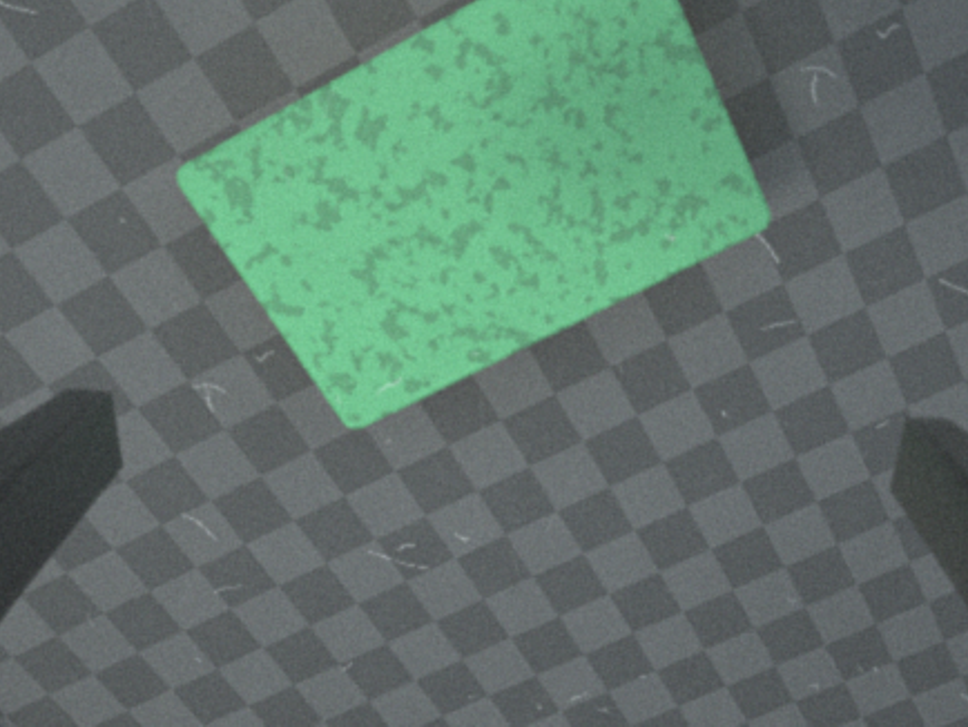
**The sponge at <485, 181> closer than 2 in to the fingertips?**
Nope

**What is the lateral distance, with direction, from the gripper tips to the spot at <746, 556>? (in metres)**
Estimate: 0.065 m right.

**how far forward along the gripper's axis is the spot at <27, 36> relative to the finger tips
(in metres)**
Estimated 0.128 m.

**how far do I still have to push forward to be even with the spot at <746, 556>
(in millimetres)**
127 mm along the approach axis.

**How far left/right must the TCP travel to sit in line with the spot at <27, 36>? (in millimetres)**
For the spot at <27, 36>: 114 mm left.

